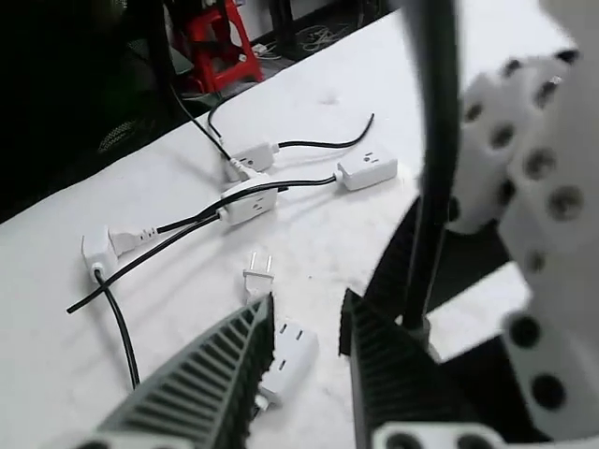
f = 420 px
If I'm looking through this camera, how far away is the spot at pixel (x=480, y=304)? Measure in m. Round it. Tell me briefly.
Answer:
The camera sees the spot at pixel (x=480, y=304) at a depth of 0.27 m.
If I'm looking through this camera, how far away is the spot at pixel (x=241, y=216)? Measure in m. Round it. Tell me briefly.
Answer:
The camera sees the spot at pixel (x=241, y=216) at a depth of 0.33 m.
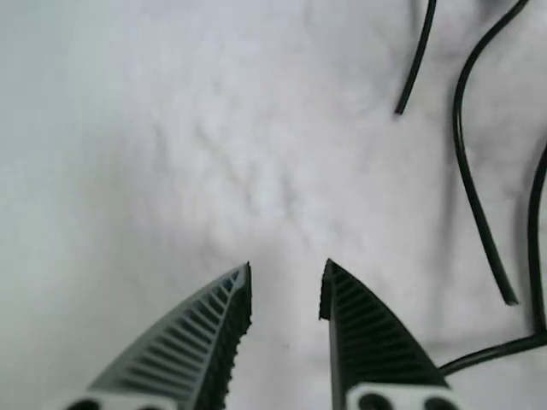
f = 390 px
If I'm looking through this camera, how far away is the spot at pixel (x=131, y=310)? Measure in m. Round it. Tell me briefly.
Answer:
The camera sees the spot at pixel (x=131, y=310) at a depth of 0.16 m.
If I'm looking through this camera, how far away is the spot at pixel (x=312, y=344)? Measure in m. Round it. Tell me briefly.
Answer:
The camera sees the spot at pixel (x=312, y=344) at a depth of 0.14 m.
